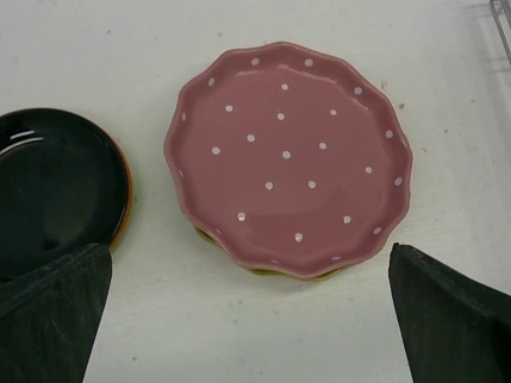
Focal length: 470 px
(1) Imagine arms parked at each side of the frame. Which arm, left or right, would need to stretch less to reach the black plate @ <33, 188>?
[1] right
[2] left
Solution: 2
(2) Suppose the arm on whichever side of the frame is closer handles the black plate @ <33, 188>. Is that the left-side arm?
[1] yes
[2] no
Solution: 1
